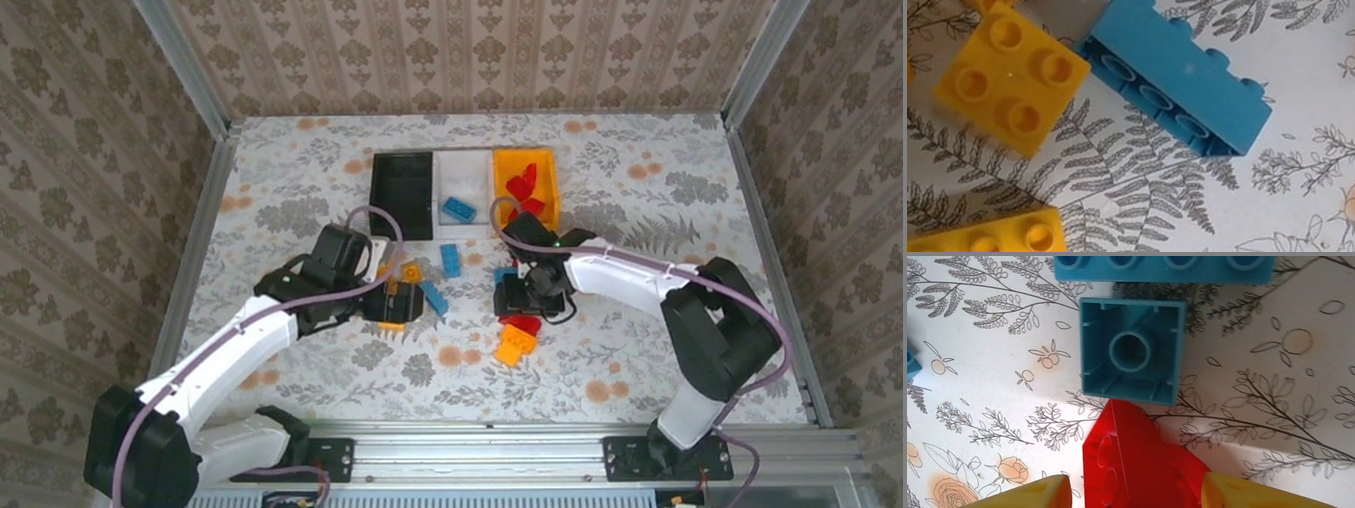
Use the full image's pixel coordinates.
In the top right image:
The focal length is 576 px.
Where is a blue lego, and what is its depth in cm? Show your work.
Pixel: (1177, 89)
Edge pixels: (1101, 17), (1256, 139)
Apparent size = sqrt((1256 - 1101)^2 + (139 - 17)^2) = 197 px
Physical size: about 6.3 cm
Distance from the camera = focal length * physical size / apparent size = 576 * 6.3 / 197 = 18.4 cm
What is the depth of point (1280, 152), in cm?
22.5
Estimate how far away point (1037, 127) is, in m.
0.15
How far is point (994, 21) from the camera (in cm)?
14.9
